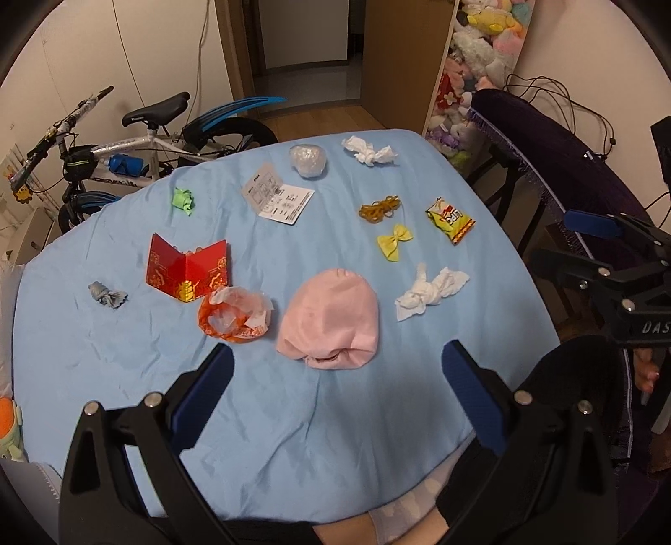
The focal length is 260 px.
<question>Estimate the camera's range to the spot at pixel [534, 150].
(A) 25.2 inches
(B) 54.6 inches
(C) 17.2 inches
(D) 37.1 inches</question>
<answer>(C) 17.2 inches</answer>
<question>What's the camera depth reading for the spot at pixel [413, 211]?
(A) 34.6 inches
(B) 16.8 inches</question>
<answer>(B) 16.8 inches</answer>
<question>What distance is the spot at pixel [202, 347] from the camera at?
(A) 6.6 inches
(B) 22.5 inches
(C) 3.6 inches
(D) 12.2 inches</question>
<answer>(D) 12.2 inches</answer>
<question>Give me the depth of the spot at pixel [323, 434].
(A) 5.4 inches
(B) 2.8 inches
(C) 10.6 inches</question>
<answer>(C) 10.6 inches</answer>
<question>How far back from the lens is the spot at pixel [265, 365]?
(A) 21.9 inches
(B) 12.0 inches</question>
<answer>(B) 12.0 inches</answer>
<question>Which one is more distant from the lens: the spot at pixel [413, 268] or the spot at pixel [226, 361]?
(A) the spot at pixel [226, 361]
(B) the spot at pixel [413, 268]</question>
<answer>(B) the spot at pixel [413, 268]</answer>
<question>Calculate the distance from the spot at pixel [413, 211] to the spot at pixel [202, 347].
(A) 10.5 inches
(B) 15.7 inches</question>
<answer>(B) 15.7 inches</answer>
